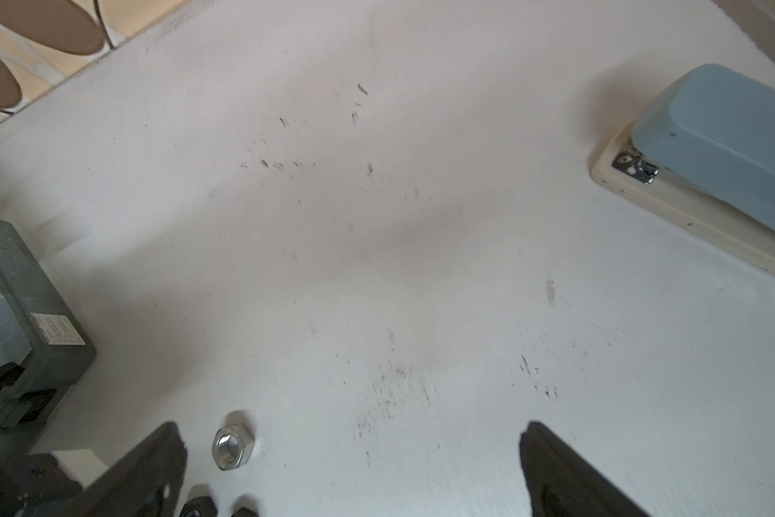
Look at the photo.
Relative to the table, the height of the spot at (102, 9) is 1.9 centimeters.
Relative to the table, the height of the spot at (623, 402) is 0.0 centimeters.
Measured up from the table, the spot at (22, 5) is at 5.6 centimeters.
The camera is 23.0 centimeters above the table.
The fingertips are 12.8 centimeters off the table.
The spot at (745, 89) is 6.5 centimeters above the table.
